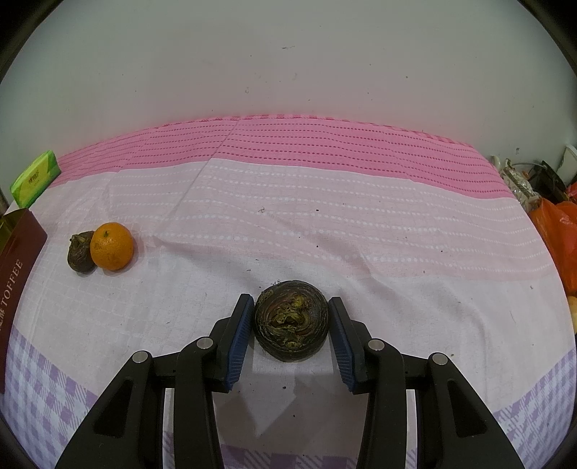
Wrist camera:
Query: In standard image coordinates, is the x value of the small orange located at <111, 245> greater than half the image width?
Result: no
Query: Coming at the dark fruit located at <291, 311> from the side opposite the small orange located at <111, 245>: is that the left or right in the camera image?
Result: right
